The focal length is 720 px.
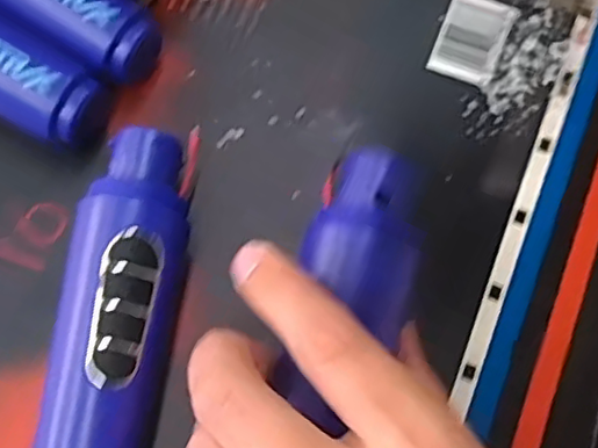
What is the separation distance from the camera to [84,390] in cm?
22.3

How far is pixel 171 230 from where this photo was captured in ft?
0.805

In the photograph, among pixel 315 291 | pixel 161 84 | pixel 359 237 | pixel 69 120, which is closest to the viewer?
pixel 315 291

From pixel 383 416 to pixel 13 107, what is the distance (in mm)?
182

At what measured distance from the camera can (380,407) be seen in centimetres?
18.1

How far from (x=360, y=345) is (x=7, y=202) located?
0.163 metres

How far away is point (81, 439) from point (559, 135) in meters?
0.216

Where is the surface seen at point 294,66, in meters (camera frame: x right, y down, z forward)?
(-0.003, -0.064, 0.307)

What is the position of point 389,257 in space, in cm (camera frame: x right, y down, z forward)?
(2.9, 1.1, 24.0)

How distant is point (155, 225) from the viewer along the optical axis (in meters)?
0.241

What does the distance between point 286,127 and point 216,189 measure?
3.9 cm

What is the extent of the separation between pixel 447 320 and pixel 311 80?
0.114 metres

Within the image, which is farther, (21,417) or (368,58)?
(368,58)

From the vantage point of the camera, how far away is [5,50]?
0.262 meters

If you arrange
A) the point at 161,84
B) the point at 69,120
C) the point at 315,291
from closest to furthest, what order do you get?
the point at 315,291, the point at 69,120, the point at 161,84

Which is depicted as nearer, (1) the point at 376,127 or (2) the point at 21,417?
(2) the point at 21,417

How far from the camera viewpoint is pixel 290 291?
0.672ft

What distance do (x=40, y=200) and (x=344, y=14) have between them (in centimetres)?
15.0

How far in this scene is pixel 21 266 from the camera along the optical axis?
27.2 cm

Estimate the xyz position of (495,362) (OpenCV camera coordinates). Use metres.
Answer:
(0.072, 0.052, 0.272)

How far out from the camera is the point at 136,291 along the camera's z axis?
23.5cm

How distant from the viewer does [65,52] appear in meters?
0.275
